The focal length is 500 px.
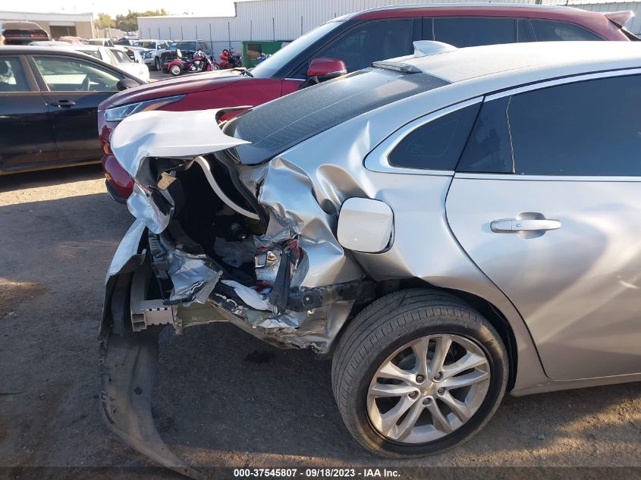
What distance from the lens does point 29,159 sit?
637 cm

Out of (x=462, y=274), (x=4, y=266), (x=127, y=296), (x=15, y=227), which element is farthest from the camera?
(x=15, y=227)

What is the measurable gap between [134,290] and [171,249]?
0.28m

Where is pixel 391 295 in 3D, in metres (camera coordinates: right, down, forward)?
(0.32, 0.25, 2.30)

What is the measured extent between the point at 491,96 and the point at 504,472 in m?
1.73

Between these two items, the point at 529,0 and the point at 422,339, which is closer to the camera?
the point at 422,339

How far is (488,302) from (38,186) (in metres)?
6.42

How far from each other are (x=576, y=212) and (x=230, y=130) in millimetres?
1972

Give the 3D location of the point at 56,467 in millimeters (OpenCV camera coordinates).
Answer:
(-1237, 1066, 2363)

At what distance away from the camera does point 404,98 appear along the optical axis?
2346 millimetres

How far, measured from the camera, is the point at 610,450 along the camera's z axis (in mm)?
2484

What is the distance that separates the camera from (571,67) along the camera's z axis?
2.29 meters

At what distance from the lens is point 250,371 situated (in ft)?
10.0

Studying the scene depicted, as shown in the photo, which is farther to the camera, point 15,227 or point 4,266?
point 15,227

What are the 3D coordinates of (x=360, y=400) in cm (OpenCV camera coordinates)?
(18, 72, 227)

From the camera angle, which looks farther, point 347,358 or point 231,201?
point 231,201

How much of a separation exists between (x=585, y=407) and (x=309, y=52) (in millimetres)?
3776

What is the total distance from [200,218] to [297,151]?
1.04 m

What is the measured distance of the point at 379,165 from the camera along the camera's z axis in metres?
2.17

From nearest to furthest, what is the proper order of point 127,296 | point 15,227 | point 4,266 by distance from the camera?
point 127,296, point 4,266, point 15,227

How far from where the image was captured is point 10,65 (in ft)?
20.8

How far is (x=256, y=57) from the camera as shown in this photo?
13.9 m

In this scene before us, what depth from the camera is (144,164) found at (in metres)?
2.40
